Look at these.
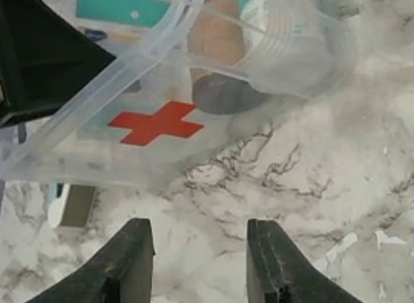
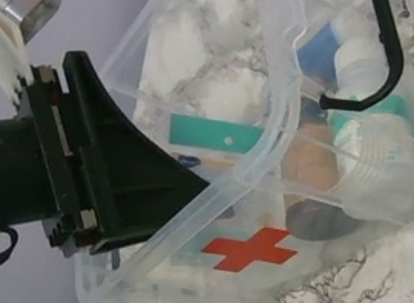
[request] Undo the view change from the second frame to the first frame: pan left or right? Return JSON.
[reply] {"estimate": "left"}
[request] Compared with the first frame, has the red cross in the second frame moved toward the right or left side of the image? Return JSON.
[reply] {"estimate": "right"}
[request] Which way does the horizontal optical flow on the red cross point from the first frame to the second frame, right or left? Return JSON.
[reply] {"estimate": "right"}
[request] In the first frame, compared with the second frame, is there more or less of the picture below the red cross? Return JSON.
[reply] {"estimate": "more"}
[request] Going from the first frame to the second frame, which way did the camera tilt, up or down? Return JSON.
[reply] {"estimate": "up"}
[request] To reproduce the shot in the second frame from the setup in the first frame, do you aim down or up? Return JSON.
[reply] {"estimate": "up"}
